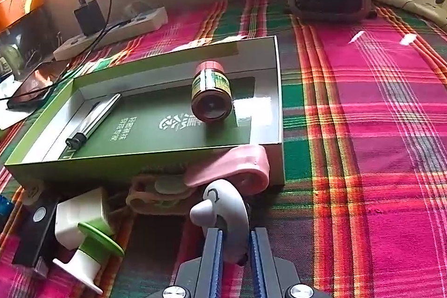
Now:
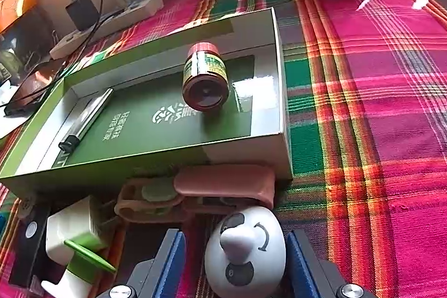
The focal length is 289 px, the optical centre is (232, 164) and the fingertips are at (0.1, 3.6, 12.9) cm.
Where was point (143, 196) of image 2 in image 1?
[156, 189]
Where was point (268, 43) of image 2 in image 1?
[269, 67]
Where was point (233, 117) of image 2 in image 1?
[232, 130]
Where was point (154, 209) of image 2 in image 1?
[161, 201]
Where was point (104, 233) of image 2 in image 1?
[112, 222]
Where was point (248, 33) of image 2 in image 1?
[251, 57]
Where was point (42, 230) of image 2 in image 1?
[51, 216]
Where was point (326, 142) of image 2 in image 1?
[315, 155]
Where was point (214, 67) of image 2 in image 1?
[221, 84]
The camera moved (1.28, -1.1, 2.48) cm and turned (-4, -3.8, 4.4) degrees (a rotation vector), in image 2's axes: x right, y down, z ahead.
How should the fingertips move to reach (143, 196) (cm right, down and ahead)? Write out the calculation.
Match in image 1: (156, 189)
Lens distortion: small
Without the rotation = (156, 189) rotated by (4, 3.8, -4.4) degrees = (178, 173)
Parallax in x = 178 - 143 = 35 px
Pixels from centre = 178 - 232 = -54 px
Depth = (focal length * move right - pixels from centre * move ahead) / parallax = (289 * 1.28 - (-54) * 2.48) / 35 = (369.92 - (-133.92)) / 35 = 503.84 / 35 = 14.4 cm
Right of the camera ≈ -4.6 cm
Down from the camera ≈ 1.6 cm
Offset = (right, down, depth) - fingertips = (-4.6, 1.6, 14.4) - (0.1, 3.6, 12.9) = (-4.7, -2.0, 1.5) cm
Would closing now pinch that exact spot? no
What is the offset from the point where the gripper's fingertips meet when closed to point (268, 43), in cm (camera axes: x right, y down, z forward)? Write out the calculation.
Match in image 1: (269, 67)
Lens distortion: too large to triangulate
Depth ≈ 23.6 cm
Right of the camera ≈ 3.2 cm
Down from the camera ≈ -10.7 cm
Offset = (right, down, depth) - fingertips = (3.2, -10.7, 23.6) - (0.1, 3.6, 12.9) = (3.1, -14.3, 10.7) cm
Would closing now pinch that exact spot? no
